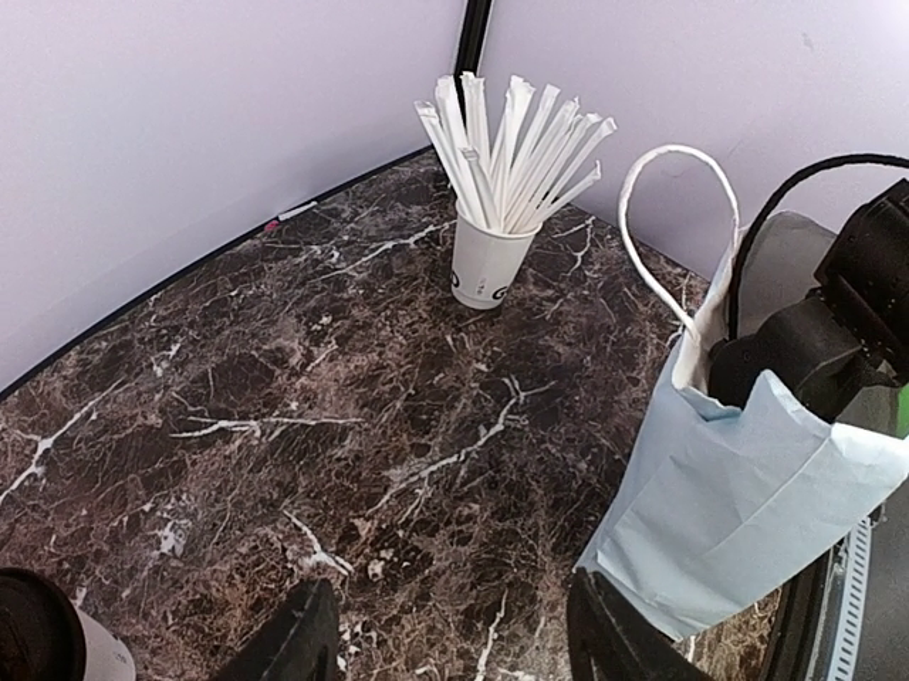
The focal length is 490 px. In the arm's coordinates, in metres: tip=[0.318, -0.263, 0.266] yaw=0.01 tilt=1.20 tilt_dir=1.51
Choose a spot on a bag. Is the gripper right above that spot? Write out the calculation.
Bag: pixel (736, 495)
Going straight down, the gripper lands: below the image
Gap right in the image ~ 0.148 m
Gap up in the image ~ 0.058 m
Image right, in the arm's axes = (cos(yaw), sin(yaw)) = (cos(0.01), sin(0.01)) = (1.000, 0.010)
Image up, in the arm's axes = (-sin(yaw), cos(yaw)) = (-0.010, 1.000)
Move = gap right * image right + gap up * image up = 0.148 * (1.000, 0.010) + 0.058 * (-0.010, 1.000) = (0.147, 0.059) m
Goal = tip + move = (0.318, -0.263) + (0.147, 0.059) = (0.465, -0.204) m
Distance to move = sqrt(0.147**2 + 0.059**2) = 0.158 m
Lined up (within 0.02 m)? 0.158 >= 0.02, so no
